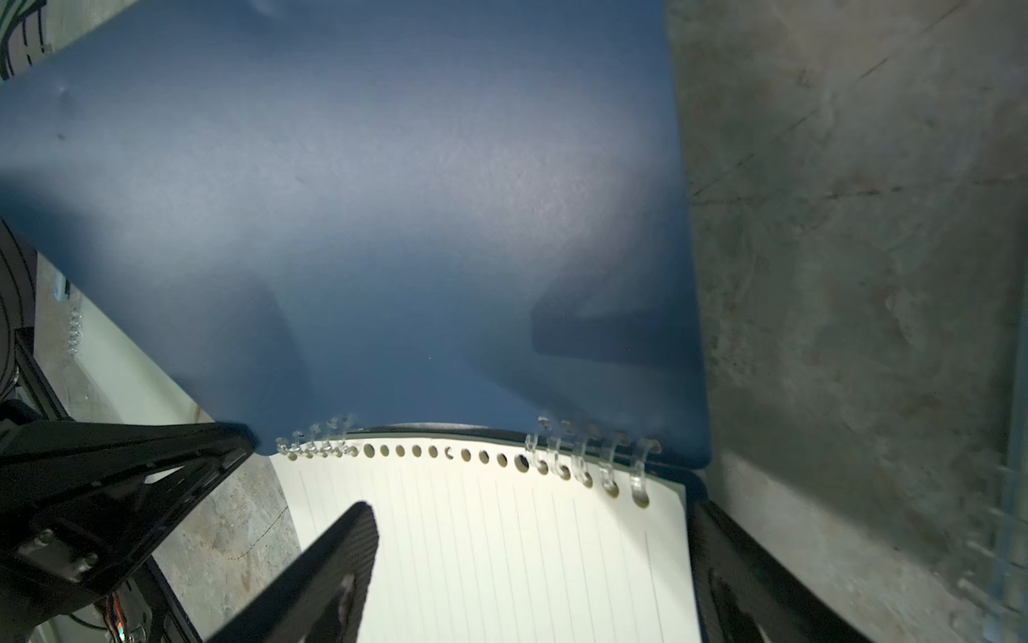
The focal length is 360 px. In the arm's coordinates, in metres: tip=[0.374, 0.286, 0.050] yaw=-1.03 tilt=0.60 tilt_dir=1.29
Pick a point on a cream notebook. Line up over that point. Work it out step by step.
Cream notebook: pixel (515, 554)
Where the gripper would land: (563, 469)
Offset right in the picture ≈ -0.021 m
Offset up in the picture ≈ -0.039 m
Picture right, in the arm's axes = (cos(yaw), sin(yaw)) = (cos(-1.03), sin(-1.03)) = (0.515, -0.857)
Picture up, in the arm's axes = (-sin(yaw), cos(yaw)) = (0.857, 0.515)
Move = offset right × picture right + offset up × picture up = -0.021 × (0.515, -0.857) + (-0.039) × (0.857, 0.515) = (-0.044, -0.002) m
Goal = tip + move = (0.374, 0.286) + (-0.044, -0.002) = (0.330, 0.284) m
Distance to move = √((-0.044)² + (-0.002)²) = 0.044 m
Lined up before the move (within 0.02 m)? 0.044 ≥ 0.02, so no
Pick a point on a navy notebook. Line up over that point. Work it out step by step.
Navy notebook: pixel (362, 202)
Where the gripper would land: (563, 469)
Offset right in the picture ≈ -0.052 m
Offset up in the picture ≈ 0.083 m
Picture right, in the arm's axes = (cos(yaw), sin(yaw)) = (cos(-1.03), sin(-1.03)) = (0.515, -0.857)
Picture up, in the arm's axes = (-sin(yaw), cos(yaw)) = (0.857, 0.515)
Move = offset right × picture right + offset up × picture up = -0.052 × (0.515, -0.857) + 0.083 × (0.857, 0.515) = (0.044, 0.087) m
Goal = tip + move = (0.374, 0.286) + (0.044, 0.087) = (0.418, 0.373) m
Distance to move = √(0.044² + 0.087²) = 0.097 m
Lined up before the move (within 0.02 m)? 0.097 ≥ 0.02, so no
